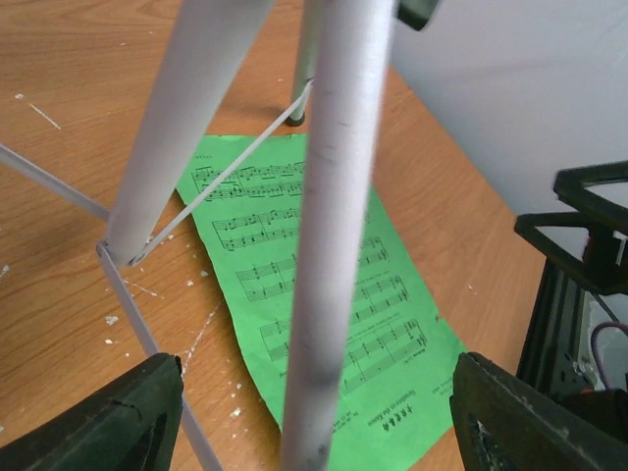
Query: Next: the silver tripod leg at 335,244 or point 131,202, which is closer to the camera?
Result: the silver tripod leg at 335,244
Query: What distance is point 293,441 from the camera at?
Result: 9.0 centimeters
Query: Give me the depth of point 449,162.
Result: 55.0 centimeters
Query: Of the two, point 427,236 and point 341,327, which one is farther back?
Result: point 427,236
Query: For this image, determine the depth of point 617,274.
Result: 28.5 centimeters
